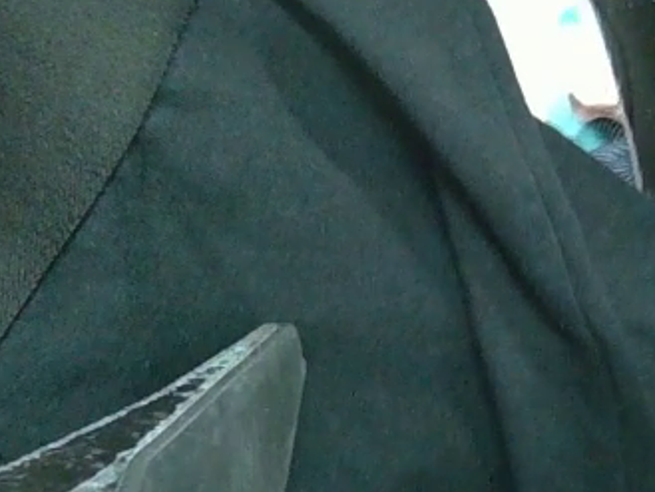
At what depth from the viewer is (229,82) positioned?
0.136 meters

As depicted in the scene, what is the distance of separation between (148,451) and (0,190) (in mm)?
55

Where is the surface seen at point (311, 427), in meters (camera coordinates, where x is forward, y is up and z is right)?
(0.146, -0.030, -0.002)

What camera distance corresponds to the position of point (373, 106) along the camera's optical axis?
0.139 metres

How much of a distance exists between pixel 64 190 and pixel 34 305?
0.057ft

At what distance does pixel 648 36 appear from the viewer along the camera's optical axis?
0.479 ft

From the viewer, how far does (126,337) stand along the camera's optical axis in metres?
0.143

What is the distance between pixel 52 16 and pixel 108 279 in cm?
3.9

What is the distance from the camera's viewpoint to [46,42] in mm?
132

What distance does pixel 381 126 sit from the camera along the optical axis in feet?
0.459

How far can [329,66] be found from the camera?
13.8 cm

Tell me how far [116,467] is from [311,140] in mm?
64

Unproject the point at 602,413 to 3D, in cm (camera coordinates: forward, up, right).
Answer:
(14.5, -3.0, 4.8)

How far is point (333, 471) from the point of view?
0.146 metres

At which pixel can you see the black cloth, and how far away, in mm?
[307, 249], 141 mm
